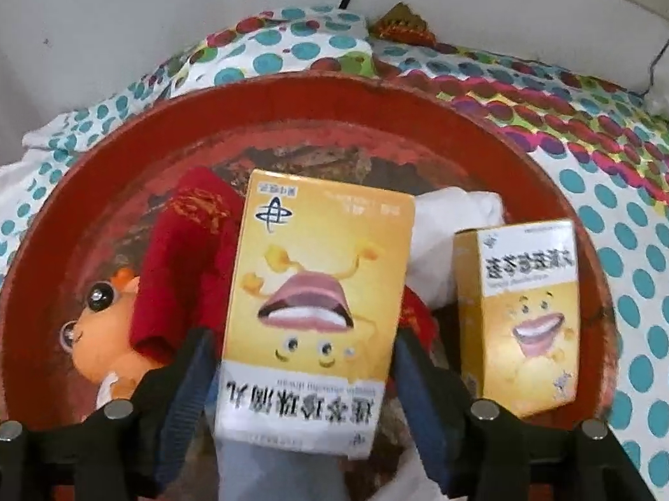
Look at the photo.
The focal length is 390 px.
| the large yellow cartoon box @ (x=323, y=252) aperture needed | 49 millimeters |
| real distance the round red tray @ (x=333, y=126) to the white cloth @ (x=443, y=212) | 131 millimeters |
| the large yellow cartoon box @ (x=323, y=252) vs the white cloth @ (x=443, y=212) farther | the white cloth |
